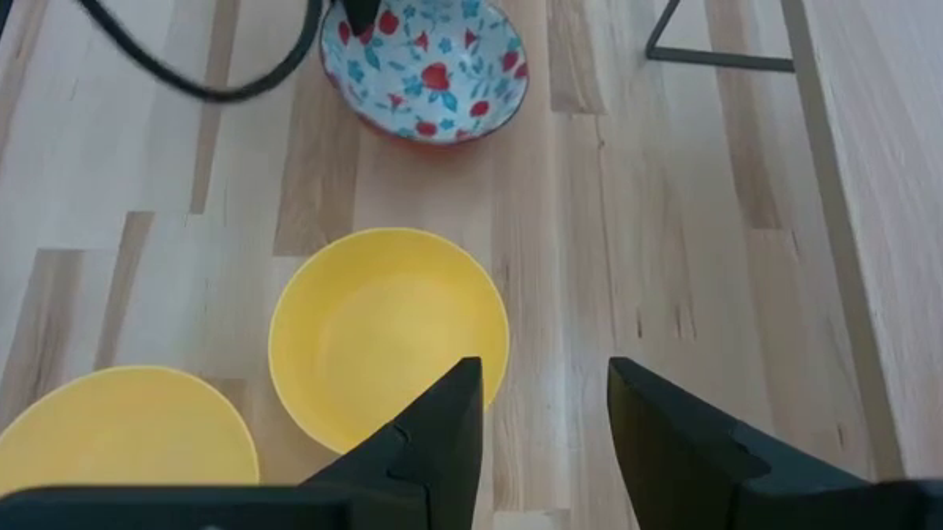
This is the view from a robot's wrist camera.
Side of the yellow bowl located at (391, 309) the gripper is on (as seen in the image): right
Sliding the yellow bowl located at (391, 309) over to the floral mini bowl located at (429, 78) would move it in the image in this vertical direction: up.
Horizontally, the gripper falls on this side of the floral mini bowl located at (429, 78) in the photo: right
